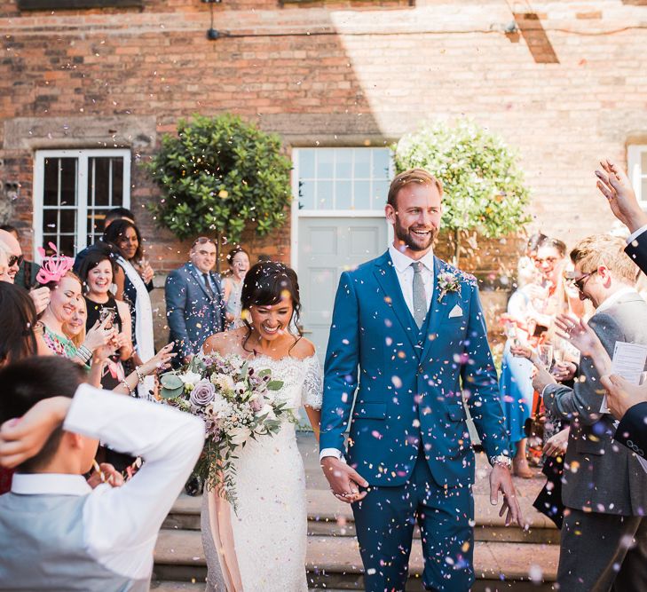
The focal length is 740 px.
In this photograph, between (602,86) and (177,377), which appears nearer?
(177,377)

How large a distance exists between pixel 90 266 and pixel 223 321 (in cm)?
185

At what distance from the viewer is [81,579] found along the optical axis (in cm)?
149

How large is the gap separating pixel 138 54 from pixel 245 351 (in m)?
5.92

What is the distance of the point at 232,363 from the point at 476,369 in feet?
3.64

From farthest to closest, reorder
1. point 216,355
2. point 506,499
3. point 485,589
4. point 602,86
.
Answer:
point 602,86, point 485,589, point 216,355, point 506,499

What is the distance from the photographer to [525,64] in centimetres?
804

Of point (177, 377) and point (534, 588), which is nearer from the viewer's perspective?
point (177, 377)

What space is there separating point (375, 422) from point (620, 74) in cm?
657

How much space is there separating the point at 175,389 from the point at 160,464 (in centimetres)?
184

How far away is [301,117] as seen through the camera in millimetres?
8266

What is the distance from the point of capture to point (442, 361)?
291cm

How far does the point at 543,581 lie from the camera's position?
4.10m

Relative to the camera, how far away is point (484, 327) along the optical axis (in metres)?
3.03

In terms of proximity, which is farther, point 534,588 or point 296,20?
point 296,20

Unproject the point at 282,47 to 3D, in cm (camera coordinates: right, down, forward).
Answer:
(-45, -276, 827)

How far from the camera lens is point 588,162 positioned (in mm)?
7977

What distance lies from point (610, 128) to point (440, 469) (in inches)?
247

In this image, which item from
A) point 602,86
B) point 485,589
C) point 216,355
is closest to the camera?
point 216,355

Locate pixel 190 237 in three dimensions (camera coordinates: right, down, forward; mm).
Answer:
(-1449, -638, 8102)

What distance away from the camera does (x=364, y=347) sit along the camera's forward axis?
2959 mm

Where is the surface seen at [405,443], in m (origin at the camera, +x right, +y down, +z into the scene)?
(0.31, 0.56, 2.85)

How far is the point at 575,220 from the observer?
26.2 ft
